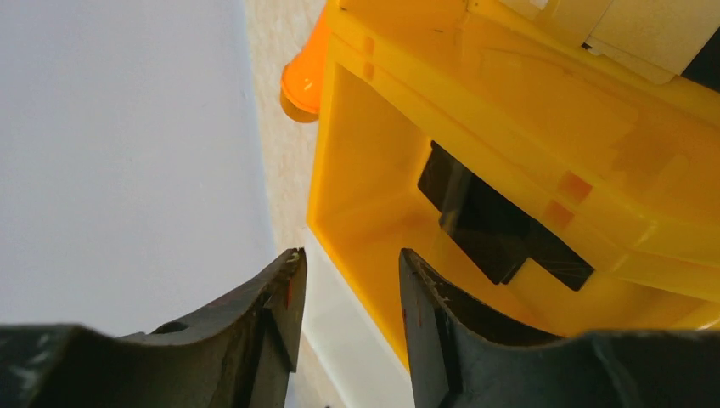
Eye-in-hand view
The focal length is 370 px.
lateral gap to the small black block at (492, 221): Right 7.7 centimetres.
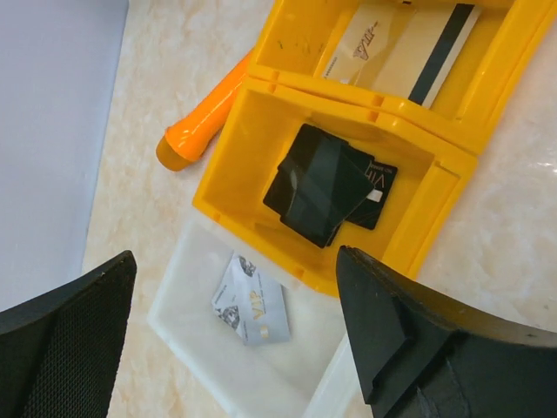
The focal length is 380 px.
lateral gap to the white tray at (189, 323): Left 5.0 centimetres.
